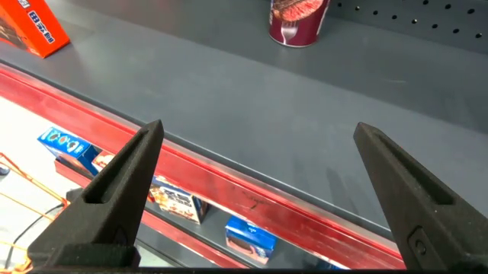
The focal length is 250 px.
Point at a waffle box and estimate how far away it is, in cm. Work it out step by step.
Pixel: (248, 239)
Opposite edges: (226, 228), (272, 251)
Apparent span = sqrt((272 - 226)**2 + (251 - 228)**2) = 51 px
Real span ~ 9.6 cm
Depth = focal length * real span / apparent span = 250 * 9.6 / 51 = 47.1 cm
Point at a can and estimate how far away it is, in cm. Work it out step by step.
Pixel: (297, 15)
Opposite edges: (270, 23), (322, 23)
Apparent span = 322 - 270 = 52 px
Real span ~ 7.0 cm
Depth = focal length * real span / apparent span = 250 * 7.0 / 52 = 33.7 cm
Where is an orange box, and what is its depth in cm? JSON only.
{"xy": [31, 29], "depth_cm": 29.1}
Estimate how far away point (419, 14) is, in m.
0.37
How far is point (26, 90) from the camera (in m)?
0.31
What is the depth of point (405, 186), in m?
0.08
